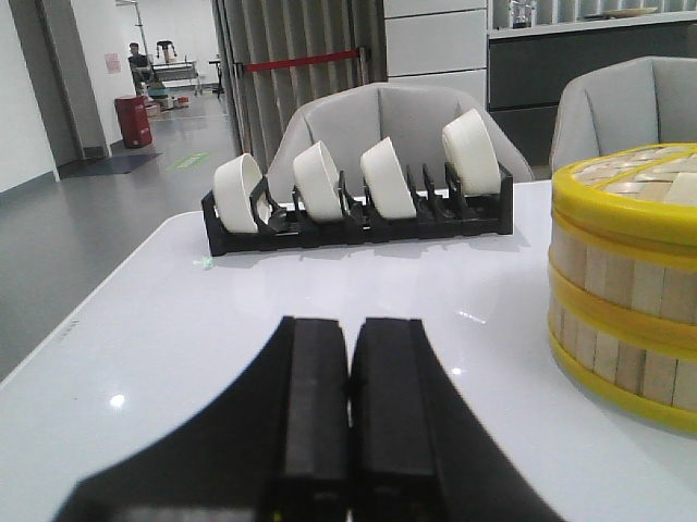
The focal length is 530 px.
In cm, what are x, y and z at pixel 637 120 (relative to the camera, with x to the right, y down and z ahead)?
(56.1, -22.7, 104.9)

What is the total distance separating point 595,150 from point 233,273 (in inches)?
29.30

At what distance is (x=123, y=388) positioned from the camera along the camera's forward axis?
1.488 feet

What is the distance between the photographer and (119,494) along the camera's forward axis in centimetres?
6.0

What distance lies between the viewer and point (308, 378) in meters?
0.094

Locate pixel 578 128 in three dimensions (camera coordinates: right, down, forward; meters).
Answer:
(0.437, -0.206, 1.024)

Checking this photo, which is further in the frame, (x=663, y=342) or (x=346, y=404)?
(x=663, y=342)

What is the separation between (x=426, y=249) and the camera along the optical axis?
67.5cm

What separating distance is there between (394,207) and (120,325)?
35.1 centimetres

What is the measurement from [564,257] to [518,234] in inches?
11.88

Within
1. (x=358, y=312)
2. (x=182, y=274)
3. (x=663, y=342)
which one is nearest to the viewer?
(x=663, y=342)

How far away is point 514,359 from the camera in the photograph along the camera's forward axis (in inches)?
17.45

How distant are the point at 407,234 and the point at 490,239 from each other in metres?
0.106

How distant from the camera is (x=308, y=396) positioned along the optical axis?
0.295 ft

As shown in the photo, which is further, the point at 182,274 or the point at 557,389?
the point at 182,274

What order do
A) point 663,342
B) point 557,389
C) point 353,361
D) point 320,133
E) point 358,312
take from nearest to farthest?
point 353,361, point 663,342, point 557,389, point 358,312, point 320,133

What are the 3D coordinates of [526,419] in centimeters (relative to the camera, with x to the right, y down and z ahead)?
(12.4, 12.8, 37.6)

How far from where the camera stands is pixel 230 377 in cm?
45.6

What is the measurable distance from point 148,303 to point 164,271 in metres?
0.092

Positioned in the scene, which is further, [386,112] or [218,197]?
[386,112]

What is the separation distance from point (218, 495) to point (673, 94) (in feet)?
3.934

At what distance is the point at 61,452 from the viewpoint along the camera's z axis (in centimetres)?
38.7

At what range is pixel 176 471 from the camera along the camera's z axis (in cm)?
6.5
